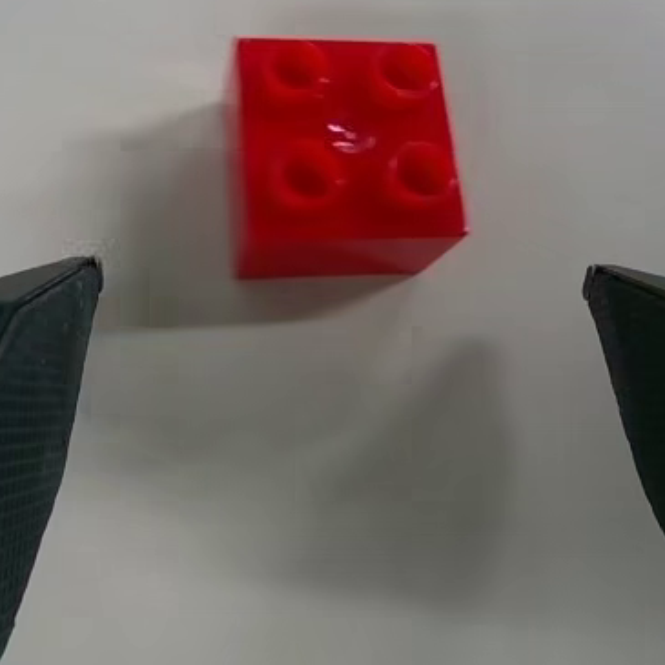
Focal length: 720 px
required jaw opening for the red block at 343,153: 3.0 cm
the red block at 343,153 range from camera: 9.8 cm
